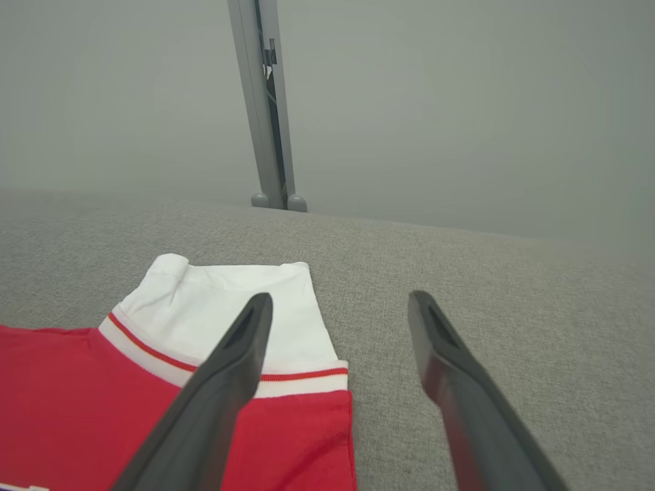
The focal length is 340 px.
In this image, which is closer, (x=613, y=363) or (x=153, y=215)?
(x=613, y=363)

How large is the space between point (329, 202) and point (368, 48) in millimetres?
262

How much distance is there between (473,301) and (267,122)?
491mm

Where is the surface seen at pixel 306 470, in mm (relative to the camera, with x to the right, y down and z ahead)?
(-10, 101, 142)

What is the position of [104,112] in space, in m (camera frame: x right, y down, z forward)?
(-0.431, -0.256, 0.672)

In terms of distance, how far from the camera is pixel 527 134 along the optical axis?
48.9 centimetres

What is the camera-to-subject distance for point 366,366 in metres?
0.193

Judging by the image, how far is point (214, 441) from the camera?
0.062 meters

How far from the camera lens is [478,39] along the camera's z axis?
0.448 m

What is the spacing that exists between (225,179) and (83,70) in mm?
309

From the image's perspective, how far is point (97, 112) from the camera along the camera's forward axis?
0.676 meters

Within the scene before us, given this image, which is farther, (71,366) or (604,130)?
(604,130)

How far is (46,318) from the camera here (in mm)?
228

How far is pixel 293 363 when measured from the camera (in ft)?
0.599

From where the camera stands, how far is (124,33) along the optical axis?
1.876 ft

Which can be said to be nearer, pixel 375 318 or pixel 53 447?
pixel 53 447

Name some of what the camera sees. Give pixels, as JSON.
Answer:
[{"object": "white sleeve", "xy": [241, 300]}]

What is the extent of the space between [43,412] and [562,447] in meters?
0.267
